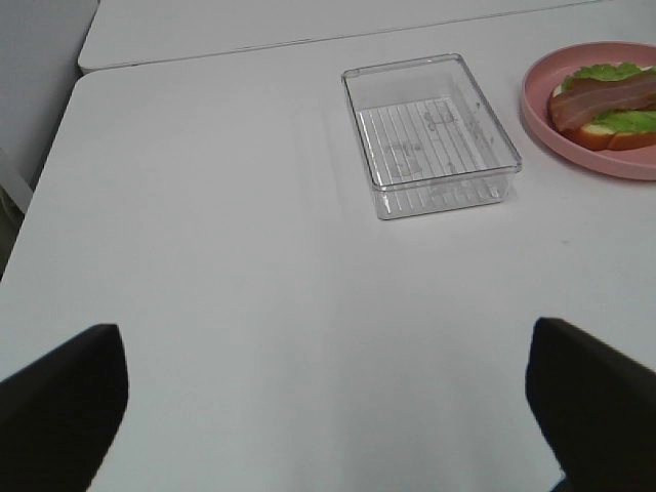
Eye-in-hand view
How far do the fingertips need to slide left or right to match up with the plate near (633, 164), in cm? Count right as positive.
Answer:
28.4
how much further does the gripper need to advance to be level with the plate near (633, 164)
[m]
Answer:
0.346
